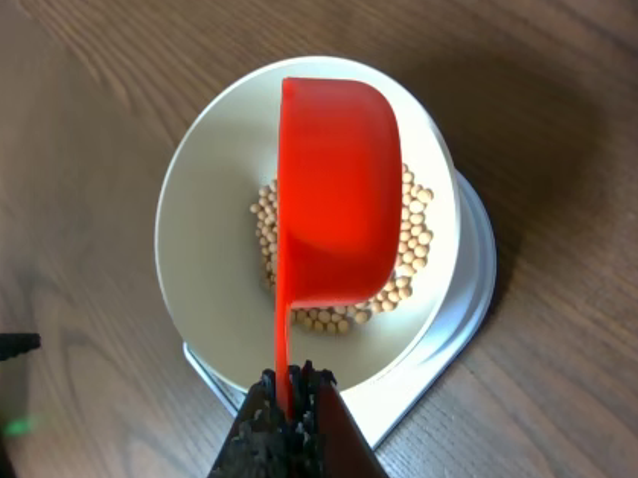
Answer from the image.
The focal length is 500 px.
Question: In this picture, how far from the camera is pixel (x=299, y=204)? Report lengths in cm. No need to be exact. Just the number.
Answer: 9

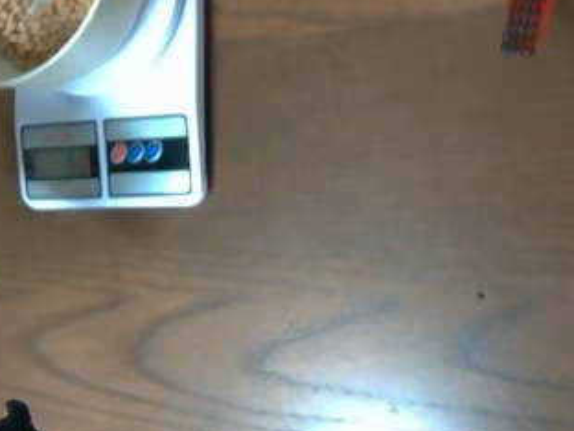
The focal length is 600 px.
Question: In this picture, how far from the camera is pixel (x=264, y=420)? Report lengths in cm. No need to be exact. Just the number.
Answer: 41

